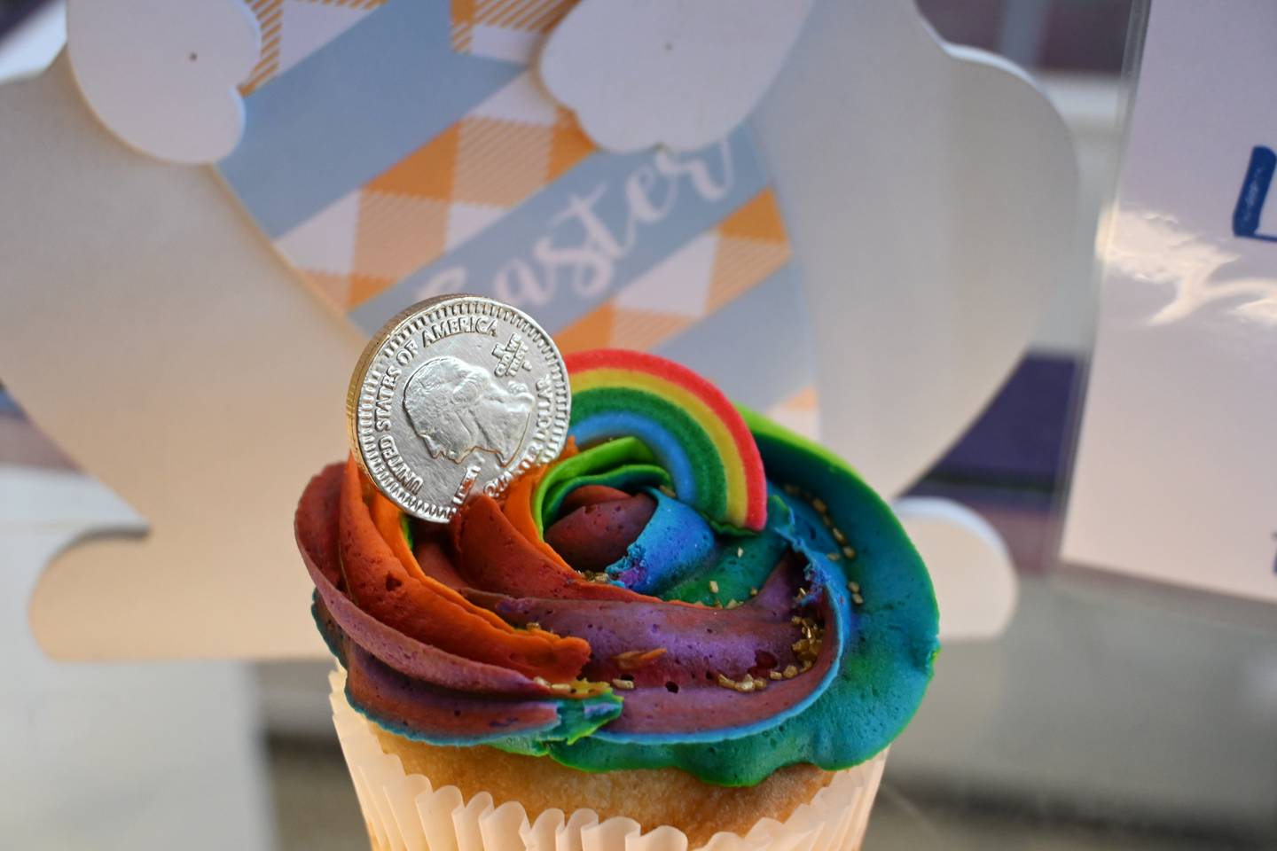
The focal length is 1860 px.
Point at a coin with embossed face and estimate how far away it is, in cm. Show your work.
Location: (456, 403)
Edge pixels: (364, 467), (548, 334)
Span in the image = √((548 - 364)² + (467 - 334)²) = 227 px
Physical span ≈ 2.7 cm
Distance from the camera = focal length · physical span / span in the image = 1860 · 2.7 / 227 = 22.1 cm
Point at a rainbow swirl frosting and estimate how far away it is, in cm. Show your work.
Location: (633, 596)
Edge pixels: (317, 586), (935, 606)
Span in the image = √((935 - 317)² + (606 - 586)²) = 618 px
Physical span ≈ 7.2 cm
Distance from the camera = focal length · physical span / span in the image = 1860 · 7.2 / 618 = 21.7 cm
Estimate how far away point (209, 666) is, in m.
0.30
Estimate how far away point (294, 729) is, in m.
0.29
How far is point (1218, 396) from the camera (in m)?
0.27
